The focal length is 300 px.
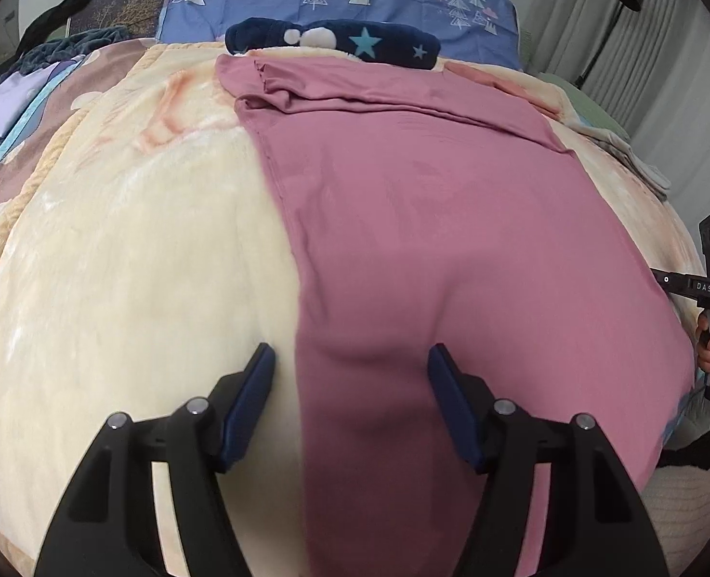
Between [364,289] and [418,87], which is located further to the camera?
[418,87]

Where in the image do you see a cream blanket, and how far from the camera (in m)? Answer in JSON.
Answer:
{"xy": [134, 255], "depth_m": 0.119}

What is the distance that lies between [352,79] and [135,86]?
33.3 cm

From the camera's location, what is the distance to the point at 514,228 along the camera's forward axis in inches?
6.94

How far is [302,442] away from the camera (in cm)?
9.3

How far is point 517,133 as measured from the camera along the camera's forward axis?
28.9cm

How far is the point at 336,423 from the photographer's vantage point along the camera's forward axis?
0.324 feet

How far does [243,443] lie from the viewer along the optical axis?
0.074 metres

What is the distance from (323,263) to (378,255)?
2.8cm

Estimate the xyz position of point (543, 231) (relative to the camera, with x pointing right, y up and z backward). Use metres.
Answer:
(0.140, 0.040, -0.183)

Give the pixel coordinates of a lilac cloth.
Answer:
(0, 107)

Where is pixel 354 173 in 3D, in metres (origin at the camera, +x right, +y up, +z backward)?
(0.000, 0.072, -0.174)

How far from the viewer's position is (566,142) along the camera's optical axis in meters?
0.329

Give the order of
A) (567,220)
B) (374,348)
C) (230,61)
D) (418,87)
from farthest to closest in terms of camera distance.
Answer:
(418,87) > (230,61) > (567,220) > (374,348)

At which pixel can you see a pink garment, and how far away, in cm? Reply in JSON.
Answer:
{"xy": [424, 198], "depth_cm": 17.4}

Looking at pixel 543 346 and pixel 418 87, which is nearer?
pixel 543 346

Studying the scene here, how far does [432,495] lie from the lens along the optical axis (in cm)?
8.7

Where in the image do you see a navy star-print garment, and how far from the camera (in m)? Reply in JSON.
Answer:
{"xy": [331, 39], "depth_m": 0.348}

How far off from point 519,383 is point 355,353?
0.080 meters

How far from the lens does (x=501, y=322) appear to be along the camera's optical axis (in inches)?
5.31

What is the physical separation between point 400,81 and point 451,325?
31.7 centimetres
